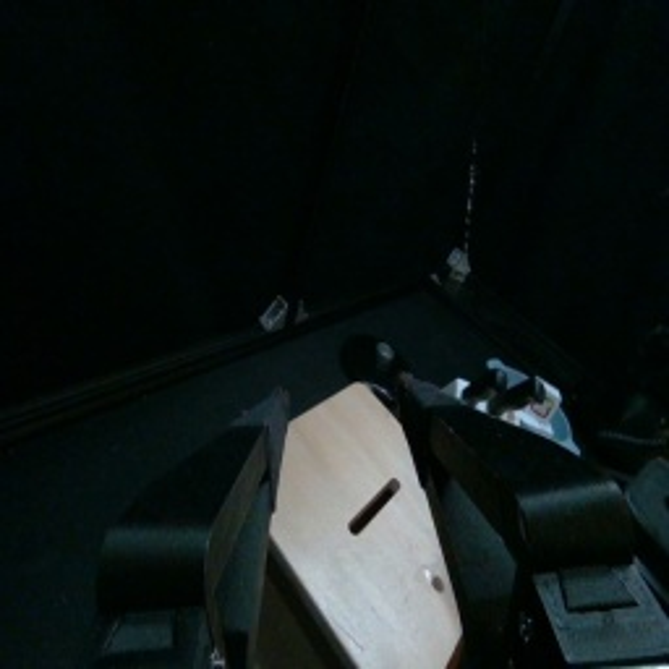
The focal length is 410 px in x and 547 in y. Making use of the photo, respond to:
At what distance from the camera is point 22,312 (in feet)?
1.084

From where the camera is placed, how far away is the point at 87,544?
0.323 meters

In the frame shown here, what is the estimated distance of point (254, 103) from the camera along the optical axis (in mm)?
399

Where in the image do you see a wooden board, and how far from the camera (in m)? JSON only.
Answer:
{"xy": [364, 523], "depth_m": 0.266}

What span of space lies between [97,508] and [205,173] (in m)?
0.245

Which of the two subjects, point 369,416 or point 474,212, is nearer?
point 369,416

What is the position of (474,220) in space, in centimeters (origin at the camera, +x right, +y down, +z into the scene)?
(32.0, -20.3, 94.5)

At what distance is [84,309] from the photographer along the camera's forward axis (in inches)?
14.47

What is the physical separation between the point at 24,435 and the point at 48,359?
2.06 inches

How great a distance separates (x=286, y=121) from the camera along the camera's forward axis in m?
0.437

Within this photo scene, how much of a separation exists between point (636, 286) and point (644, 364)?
11.4cm

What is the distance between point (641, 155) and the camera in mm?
725

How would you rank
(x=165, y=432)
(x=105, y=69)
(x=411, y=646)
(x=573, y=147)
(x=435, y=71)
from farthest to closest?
(x=573, y=147)
(x=435, y=71)
(x=165, y=432)
(x=105, y=69)
(x=411, y=646)

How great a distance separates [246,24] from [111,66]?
0.120m

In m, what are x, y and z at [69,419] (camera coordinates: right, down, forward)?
(-0.250, 0.058, 0.381)

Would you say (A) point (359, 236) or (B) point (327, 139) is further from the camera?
(A) point (359, 236)

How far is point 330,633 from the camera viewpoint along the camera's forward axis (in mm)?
217

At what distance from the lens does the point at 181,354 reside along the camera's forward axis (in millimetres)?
468
